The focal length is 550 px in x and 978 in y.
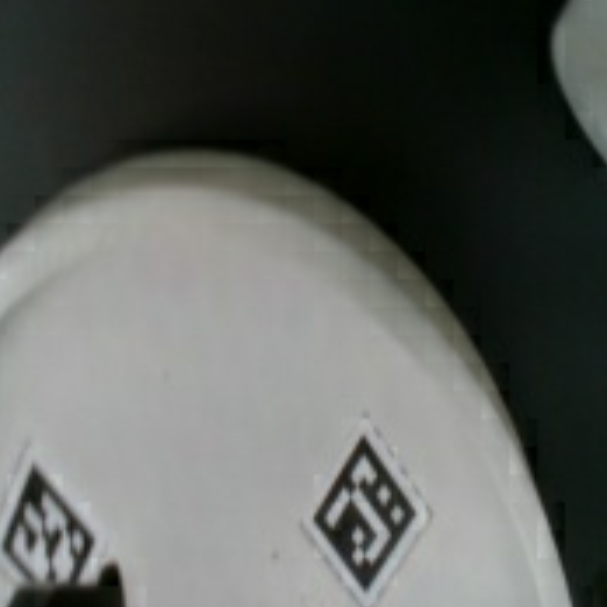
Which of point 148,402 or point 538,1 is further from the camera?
point 148,402

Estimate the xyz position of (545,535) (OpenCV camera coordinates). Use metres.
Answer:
(0.058, 0.031, 0.129)

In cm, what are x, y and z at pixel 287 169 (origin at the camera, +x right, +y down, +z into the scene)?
(-0.4, -1.8, 13.4)

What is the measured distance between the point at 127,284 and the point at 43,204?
0.025m

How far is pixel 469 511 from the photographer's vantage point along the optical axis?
5.55 inches

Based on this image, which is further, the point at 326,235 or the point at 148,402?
the point at 148,402

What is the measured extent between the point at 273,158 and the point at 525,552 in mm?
86

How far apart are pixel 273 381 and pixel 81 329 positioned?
48 mm

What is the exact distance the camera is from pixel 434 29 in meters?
0.125

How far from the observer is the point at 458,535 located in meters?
0.143

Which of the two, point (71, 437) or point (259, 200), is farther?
point (71, 437)

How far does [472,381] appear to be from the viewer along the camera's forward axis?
4.82 inches

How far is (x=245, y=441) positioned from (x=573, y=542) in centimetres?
9.1

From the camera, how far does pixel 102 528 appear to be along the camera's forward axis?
0.498 ft

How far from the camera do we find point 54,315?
13.9cm

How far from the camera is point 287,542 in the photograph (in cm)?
14.8

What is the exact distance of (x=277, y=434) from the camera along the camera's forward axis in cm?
14.2

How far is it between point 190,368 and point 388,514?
56 millimetres

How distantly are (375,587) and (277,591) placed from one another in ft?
0.088

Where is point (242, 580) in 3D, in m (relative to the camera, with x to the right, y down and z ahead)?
(-0.017, 0.043, 0.152)

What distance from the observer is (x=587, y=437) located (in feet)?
0.466
